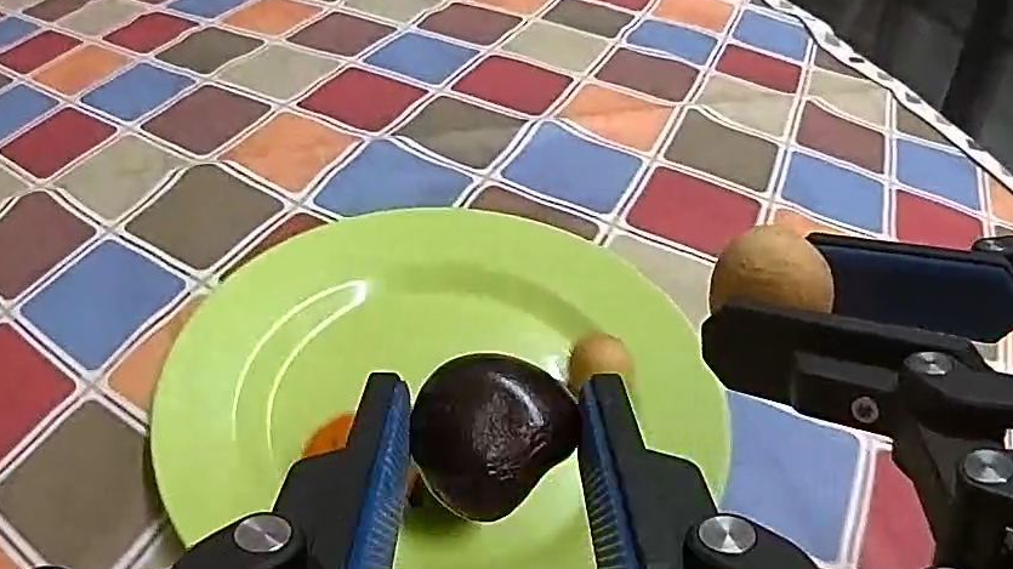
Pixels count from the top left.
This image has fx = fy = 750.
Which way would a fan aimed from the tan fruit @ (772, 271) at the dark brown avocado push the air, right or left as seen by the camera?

Left.

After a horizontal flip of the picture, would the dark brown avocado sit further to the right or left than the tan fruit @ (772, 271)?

Right.

